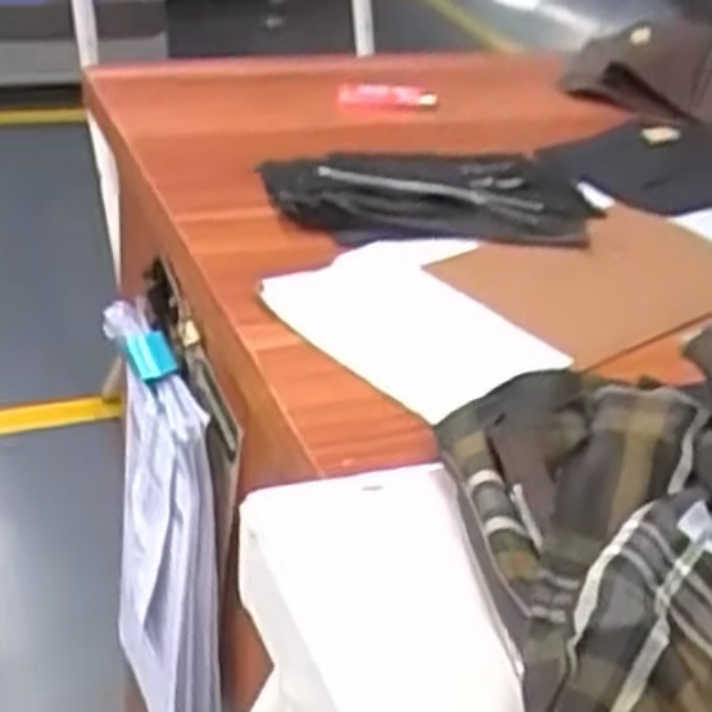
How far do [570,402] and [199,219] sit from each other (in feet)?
1.10

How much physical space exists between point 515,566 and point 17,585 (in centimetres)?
135.4

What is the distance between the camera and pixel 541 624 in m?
0.45

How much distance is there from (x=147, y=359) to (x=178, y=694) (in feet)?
0.79

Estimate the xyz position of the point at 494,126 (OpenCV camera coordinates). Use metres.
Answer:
(0.114, -0.190, 1.001)

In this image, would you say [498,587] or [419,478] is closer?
[498,587]

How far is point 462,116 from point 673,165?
0.18 metres

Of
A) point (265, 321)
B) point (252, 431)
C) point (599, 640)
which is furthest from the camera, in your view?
point (252, 431)

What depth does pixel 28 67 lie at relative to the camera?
2580 mm

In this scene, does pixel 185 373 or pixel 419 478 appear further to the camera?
pixel 185 373

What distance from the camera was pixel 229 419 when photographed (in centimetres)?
79.3

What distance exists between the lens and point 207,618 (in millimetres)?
828

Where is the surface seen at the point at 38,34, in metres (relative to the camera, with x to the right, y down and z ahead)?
(-0.648, -0.658, 2.517)

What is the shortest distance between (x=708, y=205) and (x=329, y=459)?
16.94 inches

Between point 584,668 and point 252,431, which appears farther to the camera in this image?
point 252,431

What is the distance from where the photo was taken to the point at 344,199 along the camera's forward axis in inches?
31.55

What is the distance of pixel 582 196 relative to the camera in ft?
2.75

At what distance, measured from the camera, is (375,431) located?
0.60 metres

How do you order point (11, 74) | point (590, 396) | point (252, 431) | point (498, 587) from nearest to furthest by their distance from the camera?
point (498, 587) < point (590, 396) < point (252, 431) < point (11, 74)

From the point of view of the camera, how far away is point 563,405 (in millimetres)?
554

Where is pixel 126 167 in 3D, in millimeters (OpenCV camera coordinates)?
(-154, -127, 822)

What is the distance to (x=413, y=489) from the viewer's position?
562 mm

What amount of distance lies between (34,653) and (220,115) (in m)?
1.04
